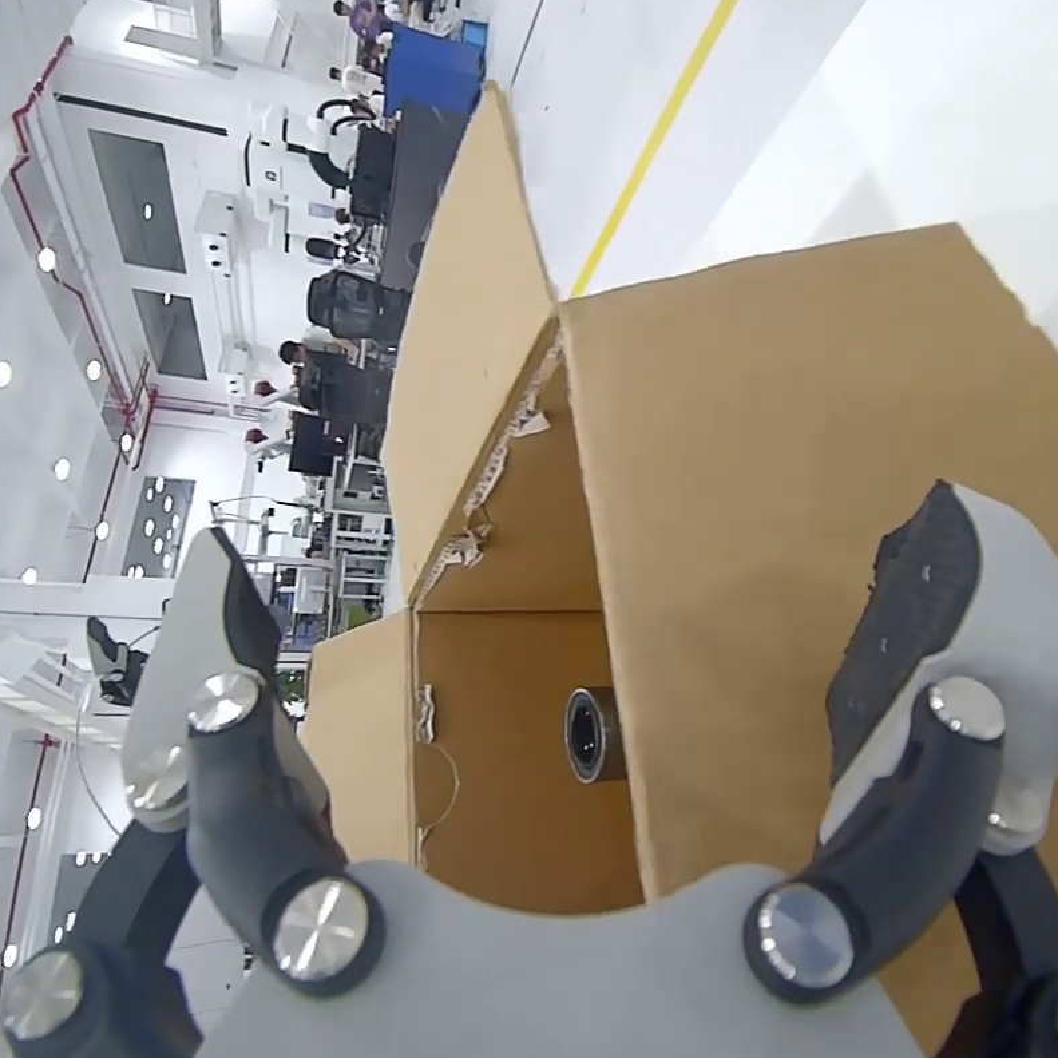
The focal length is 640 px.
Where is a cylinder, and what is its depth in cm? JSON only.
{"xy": [590, 736], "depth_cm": 36.5}
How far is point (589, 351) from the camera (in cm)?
18.1
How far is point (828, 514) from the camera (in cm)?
16.2
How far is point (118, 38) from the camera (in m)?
5.916
